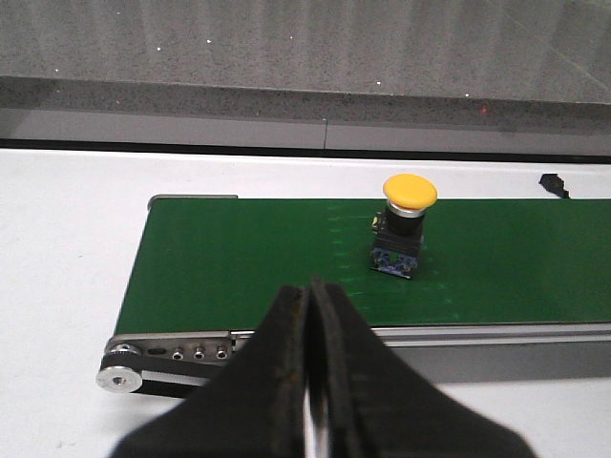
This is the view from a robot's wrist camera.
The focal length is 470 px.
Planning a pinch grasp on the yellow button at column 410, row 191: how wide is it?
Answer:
1.4 in
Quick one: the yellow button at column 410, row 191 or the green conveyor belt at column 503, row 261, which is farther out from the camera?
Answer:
the green conveyor belt
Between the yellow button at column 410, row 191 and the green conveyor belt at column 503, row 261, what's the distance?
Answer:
4.8 in
